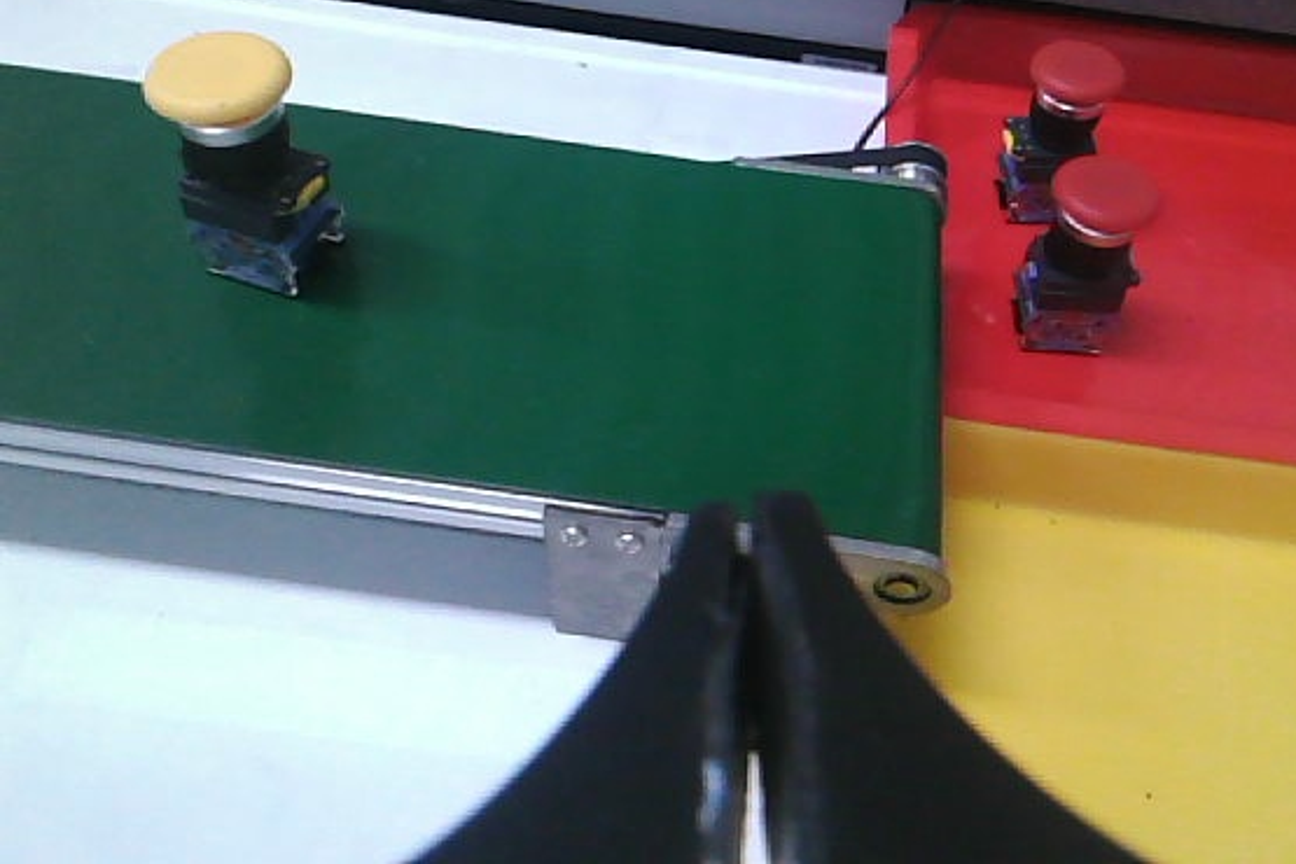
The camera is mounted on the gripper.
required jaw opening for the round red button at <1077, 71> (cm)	4
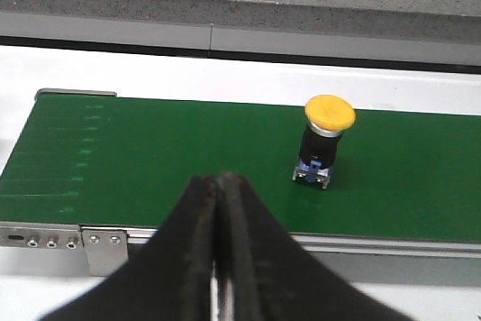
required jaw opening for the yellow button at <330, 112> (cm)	4
